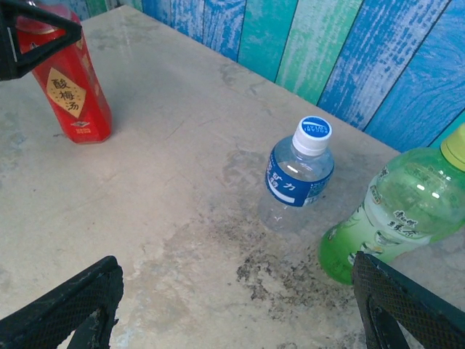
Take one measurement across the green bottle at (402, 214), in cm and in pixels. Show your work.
True size ≈ 6.5 cm
Endpoints: (380, 170), (418, 246)
Apparent size = √((418 − 380)² + (246 − 170)²) = 85 px
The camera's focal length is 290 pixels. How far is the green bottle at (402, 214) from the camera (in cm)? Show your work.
Distance from the camera = focal length × true size ÷ apparent size = 290 × 6.5 ÷ 85 = 22.2 cm
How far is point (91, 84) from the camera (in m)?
0.364
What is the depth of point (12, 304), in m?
0.288
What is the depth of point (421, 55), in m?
0.383
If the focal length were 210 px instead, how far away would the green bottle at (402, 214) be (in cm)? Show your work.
Distance from the camera = focal length × true size ÷ apparent size = 210 × 6.5 ÷ 85 = 16.1 cm
